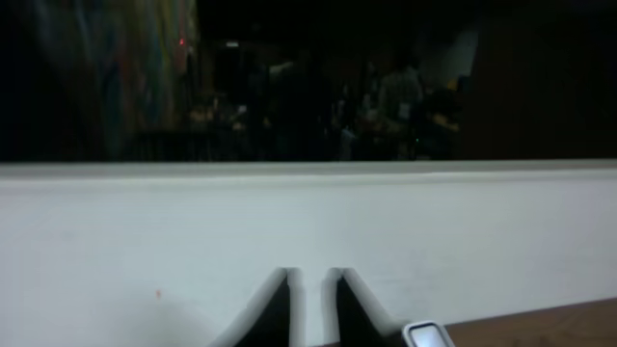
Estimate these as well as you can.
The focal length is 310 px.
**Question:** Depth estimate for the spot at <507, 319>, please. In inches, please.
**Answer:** I'd say 29.6 in.

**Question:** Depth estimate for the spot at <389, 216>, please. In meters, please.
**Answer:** Close to 0.554 m.

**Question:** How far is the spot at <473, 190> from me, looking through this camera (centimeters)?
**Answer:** It's 58.1 cm away.

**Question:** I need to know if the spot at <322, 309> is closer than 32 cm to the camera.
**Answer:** no

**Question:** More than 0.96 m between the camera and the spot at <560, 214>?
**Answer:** no

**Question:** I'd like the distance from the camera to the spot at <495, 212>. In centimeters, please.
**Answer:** 61.5 cm or so.

